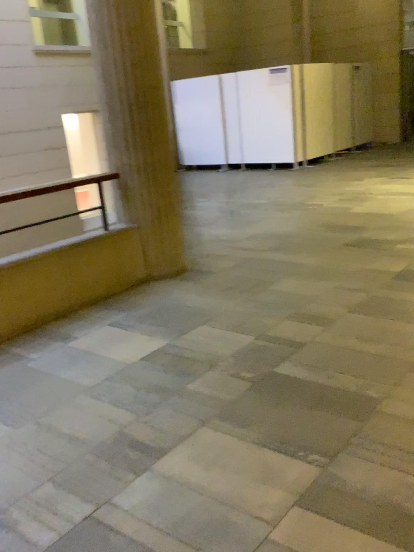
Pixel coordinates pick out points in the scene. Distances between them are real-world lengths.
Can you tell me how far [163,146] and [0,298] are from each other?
1787 mm

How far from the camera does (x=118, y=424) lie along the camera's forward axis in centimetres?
261

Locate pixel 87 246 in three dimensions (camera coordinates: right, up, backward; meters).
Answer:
(-0.92, 0.23, -4.28)

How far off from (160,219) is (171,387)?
207 cm

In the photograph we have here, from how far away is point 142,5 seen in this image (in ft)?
13.7

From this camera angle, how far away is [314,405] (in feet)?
8.53

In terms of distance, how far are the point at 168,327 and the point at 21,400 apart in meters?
1.11

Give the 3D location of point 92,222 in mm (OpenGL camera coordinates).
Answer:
(-945, 441, -4602)

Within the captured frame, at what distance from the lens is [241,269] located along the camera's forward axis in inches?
185

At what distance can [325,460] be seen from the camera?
2211 mm

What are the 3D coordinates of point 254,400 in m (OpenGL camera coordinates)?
(0.23, -0.60, -2.70)

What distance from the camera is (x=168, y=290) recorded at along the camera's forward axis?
4410 millimetres

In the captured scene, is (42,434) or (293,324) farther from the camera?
(293,324)

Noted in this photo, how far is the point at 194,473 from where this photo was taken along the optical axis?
7.26 feet

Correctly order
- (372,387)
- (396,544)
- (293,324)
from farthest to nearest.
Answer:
(293,324) → (372,387) → (396,544)

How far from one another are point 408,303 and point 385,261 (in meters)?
0.93

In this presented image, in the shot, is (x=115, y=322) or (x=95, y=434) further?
(x=115, y=322)

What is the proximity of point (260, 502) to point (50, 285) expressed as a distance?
8.29 feet

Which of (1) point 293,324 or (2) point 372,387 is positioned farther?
(1) point 293,324

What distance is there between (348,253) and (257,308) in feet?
4.57

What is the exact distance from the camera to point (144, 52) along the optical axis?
4.26 metres

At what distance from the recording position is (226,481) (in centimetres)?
215

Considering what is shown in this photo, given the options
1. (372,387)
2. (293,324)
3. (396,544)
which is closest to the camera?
(396,544)
